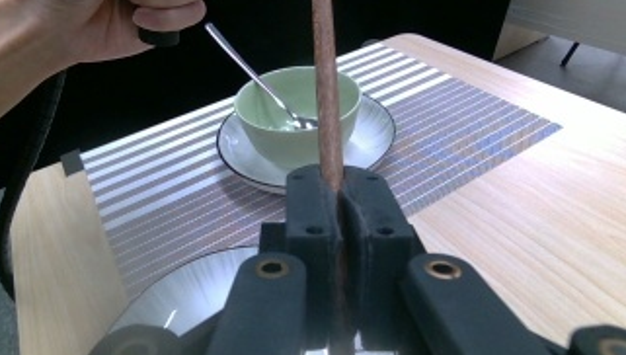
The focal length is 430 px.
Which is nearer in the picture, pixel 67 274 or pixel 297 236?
pixel 297 236

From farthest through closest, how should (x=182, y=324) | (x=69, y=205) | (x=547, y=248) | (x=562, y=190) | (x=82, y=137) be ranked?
1. (x=82, y=137)
2. (x=69, y=205)
3. (x=562, y=190)
4. (x=547, y=248)
5. (x=182, y=324)

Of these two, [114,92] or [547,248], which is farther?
[114,92]

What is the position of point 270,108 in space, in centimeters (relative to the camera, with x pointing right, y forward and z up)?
(-4.6, 44.6, 7.3)

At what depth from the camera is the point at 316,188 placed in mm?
97

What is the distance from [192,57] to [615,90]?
5.345 ft

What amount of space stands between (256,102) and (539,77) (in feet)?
5.838

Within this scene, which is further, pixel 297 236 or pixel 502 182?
pixel 502 182

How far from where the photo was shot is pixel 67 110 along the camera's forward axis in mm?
1157

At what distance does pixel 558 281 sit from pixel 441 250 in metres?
0.082

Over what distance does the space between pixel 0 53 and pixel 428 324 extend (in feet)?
0.867

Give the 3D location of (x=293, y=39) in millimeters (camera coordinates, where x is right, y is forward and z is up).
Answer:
(-74, 1581, 516)

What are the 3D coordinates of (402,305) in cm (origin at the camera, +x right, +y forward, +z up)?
(1.6, 7.7, -2.3)

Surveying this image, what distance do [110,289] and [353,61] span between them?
17.35 inches

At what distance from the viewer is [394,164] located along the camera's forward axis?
42.9 centimetres

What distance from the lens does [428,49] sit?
62.4 cm

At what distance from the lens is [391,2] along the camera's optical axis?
5.706 feet

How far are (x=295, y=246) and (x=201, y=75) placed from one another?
55.73 inches

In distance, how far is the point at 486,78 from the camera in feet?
1.795

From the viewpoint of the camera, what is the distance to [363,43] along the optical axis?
1831 mm

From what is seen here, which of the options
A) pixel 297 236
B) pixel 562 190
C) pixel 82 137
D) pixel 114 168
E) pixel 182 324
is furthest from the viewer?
pixel 82 137

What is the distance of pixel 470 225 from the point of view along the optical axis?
0.361 m

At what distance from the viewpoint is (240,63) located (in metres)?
0.442
